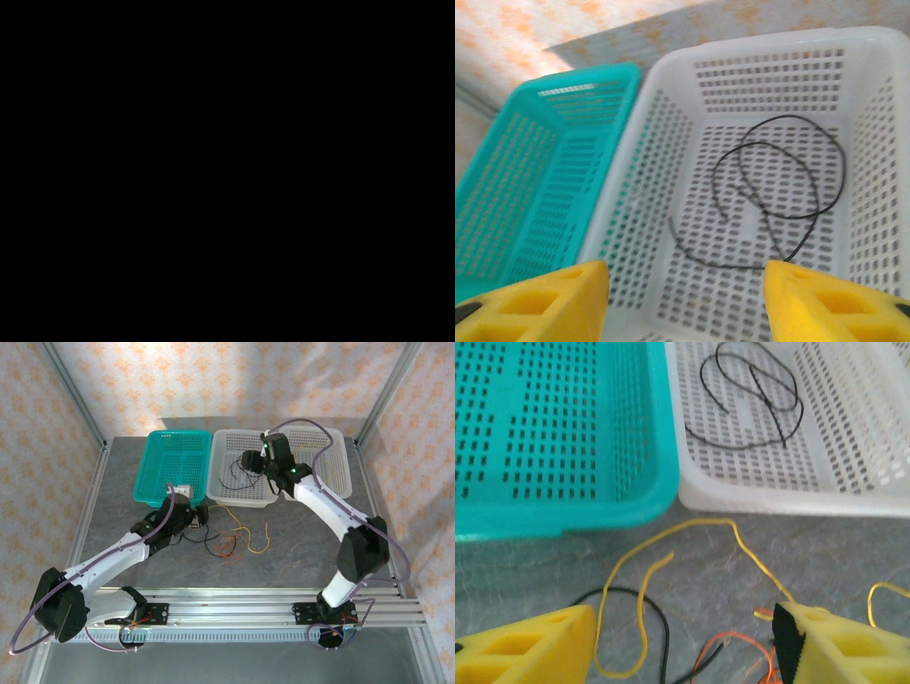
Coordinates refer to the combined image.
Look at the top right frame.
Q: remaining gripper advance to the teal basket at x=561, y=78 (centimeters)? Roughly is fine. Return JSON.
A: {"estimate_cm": 36}
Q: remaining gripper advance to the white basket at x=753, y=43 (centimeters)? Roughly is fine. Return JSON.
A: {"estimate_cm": 26}
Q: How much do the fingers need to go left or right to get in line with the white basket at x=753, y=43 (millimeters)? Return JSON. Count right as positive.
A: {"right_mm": 74}
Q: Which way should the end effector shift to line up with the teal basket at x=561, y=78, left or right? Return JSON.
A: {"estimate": "left"}
